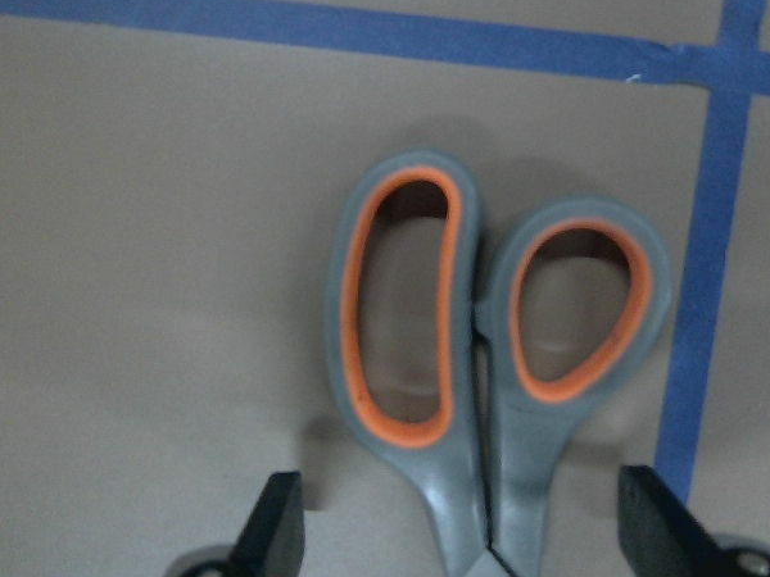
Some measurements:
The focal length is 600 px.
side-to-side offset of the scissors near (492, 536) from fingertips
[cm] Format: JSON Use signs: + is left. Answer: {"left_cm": -0.7}
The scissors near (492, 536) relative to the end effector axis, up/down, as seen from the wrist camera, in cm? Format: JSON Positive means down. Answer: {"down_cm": 0.5}
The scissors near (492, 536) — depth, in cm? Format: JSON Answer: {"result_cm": 14.5}
